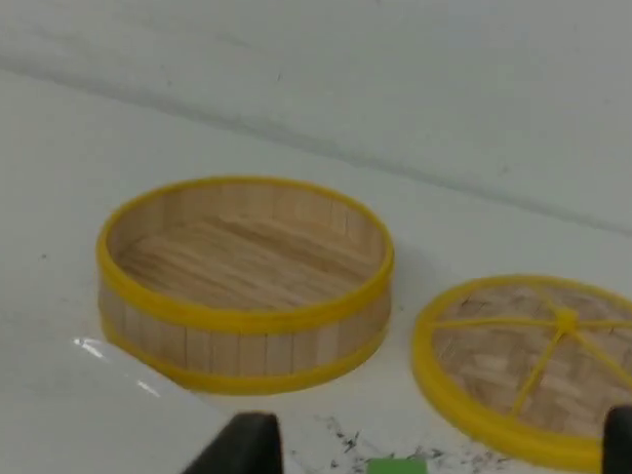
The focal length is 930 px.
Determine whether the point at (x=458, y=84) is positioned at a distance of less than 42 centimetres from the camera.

no

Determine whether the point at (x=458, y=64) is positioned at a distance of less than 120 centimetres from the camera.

yes

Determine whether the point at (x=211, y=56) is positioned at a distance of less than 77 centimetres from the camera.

no

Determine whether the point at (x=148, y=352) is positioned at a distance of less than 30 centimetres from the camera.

no

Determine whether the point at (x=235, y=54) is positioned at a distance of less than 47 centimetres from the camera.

no

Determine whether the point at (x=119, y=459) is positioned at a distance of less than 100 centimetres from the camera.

yes

